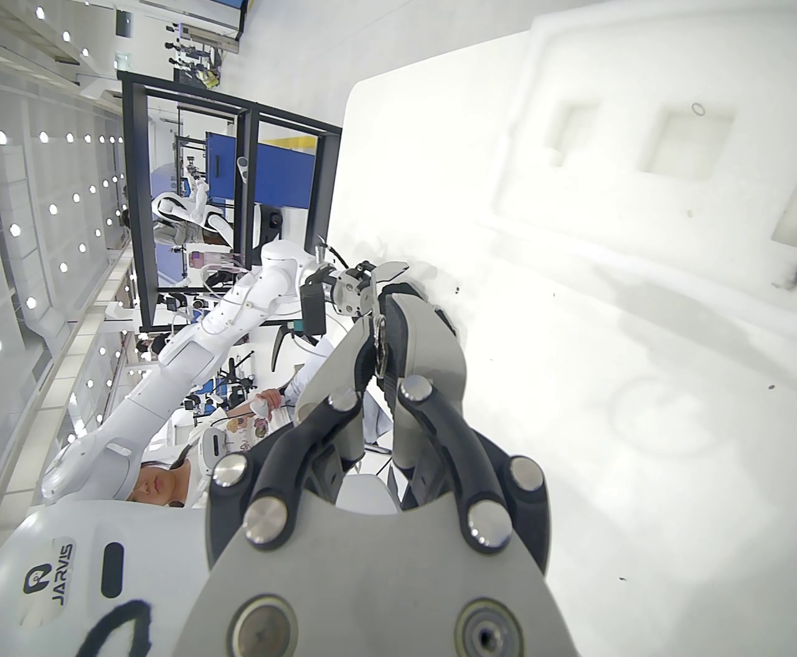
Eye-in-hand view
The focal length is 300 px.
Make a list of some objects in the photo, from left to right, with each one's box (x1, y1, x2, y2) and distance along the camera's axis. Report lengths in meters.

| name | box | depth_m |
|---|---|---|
| black metal frame | [118, 71, 342, 331] | 0.792 |
| black metal frame | [174, 133, 206, 195] | 3.539 |
| blue cabinet | [205, 133, 314, 209] | 2.077 |

